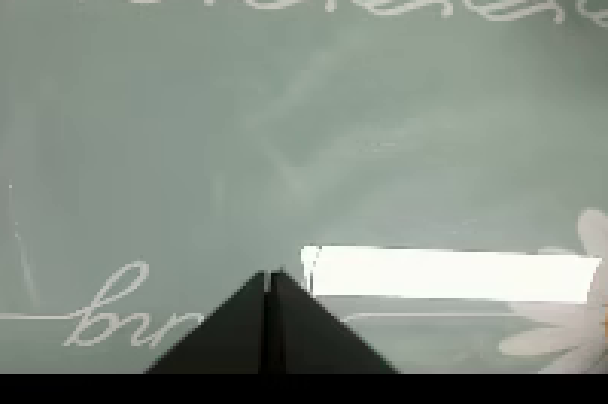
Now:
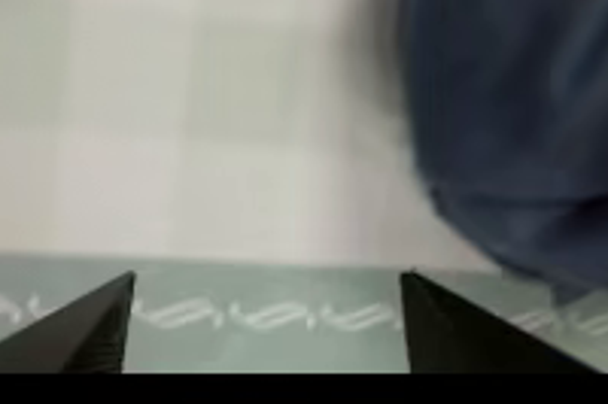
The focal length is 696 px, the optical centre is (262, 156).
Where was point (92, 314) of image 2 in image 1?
on the gripper
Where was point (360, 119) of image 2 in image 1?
out of view
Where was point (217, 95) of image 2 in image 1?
out of view
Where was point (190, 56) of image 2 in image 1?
out of view
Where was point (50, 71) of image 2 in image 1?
out of view
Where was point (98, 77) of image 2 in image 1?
out of view
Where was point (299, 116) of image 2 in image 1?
out of view
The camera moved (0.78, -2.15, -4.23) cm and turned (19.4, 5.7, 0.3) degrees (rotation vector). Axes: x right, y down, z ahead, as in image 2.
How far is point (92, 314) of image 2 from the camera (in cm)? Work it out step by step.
In image 1: it moves with the camera, so can't triangulate
Depth by eye: about 16.1 cm
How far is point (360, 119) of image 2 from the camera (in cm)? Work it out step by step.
In image 1: out of view, so can't triangulate
Depth by eye: about 26.6 cm
